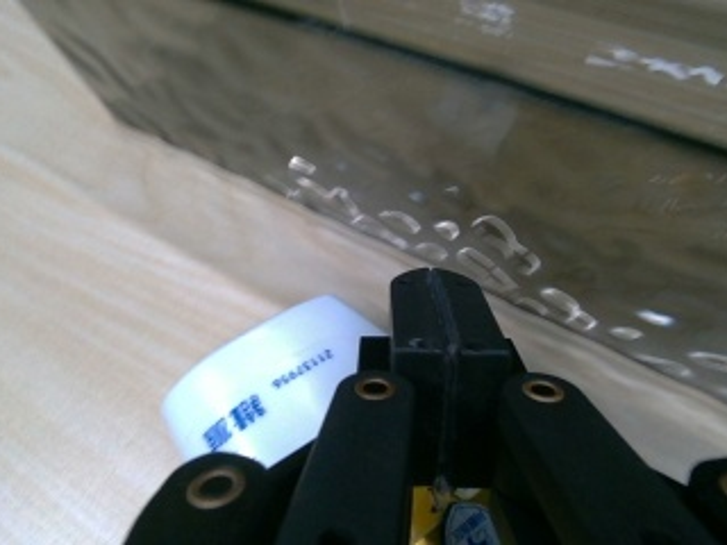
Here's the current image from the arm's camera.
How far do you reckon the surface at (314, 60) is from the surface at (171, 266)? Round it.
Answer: 0.09 m
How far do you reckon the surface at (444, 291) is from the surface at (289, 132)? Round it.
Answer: 0.06 m
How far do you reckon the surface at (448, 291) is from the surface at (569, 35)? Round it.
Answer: 0.05 m
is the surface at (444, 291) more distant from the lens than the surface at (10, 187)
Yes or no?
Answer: no
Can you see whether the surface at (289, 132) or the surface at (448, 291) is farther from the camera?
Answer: the surface at (289, 132)
